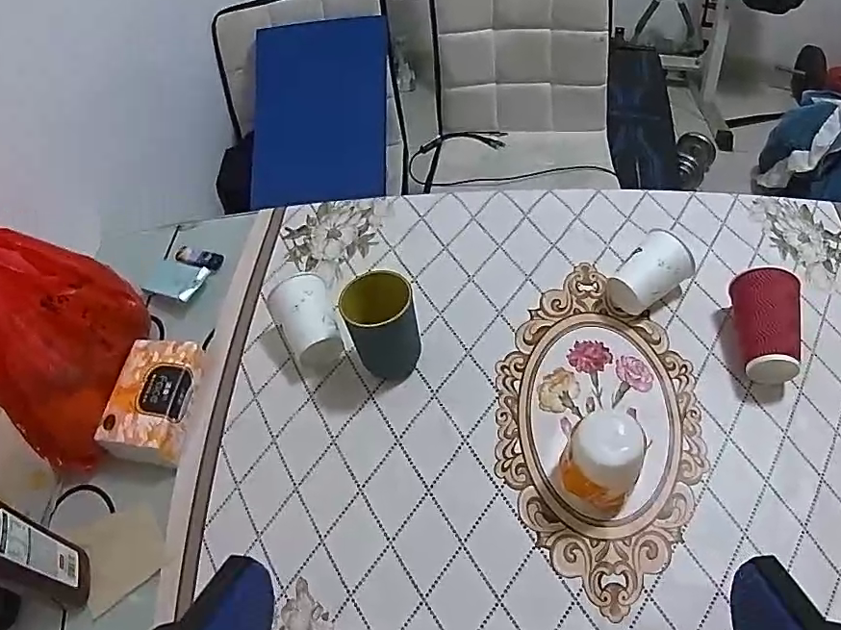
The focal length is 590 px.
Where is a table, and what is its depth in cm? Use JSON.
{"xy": [398, 602], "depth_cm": 49.6}
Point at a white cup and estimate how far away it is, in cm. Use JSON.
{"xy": [302, 320], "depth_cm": 58.7}
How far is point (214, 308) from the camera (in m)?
0.676
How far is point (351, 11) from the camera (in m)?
1.036
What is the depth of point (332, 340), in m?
0.593
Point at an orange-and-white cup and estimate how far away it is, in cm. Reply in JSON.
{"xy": [599, 465], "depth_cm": 46.7}
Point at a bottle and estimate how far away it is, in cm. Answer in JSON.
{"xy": [17, 554], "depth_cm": 38.7}
